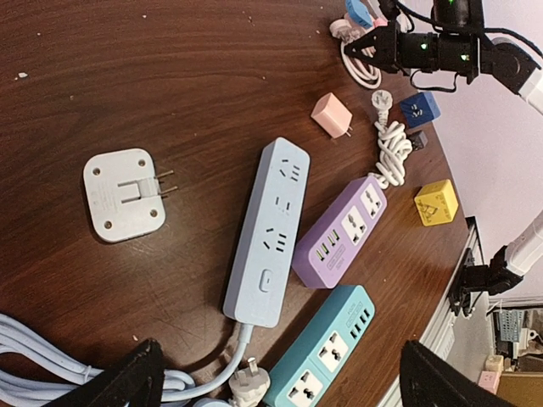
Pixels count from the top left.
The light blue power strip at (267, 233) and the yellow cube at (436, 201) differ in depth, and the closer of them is the light blue power strip.
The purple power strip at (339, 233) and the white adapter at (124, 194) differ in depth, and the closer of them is the white adapter.
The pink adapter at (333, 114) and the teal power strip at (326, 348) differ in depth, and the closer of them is the teal power strip.
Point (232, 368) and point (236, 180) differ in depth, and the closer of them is point (232, 368).
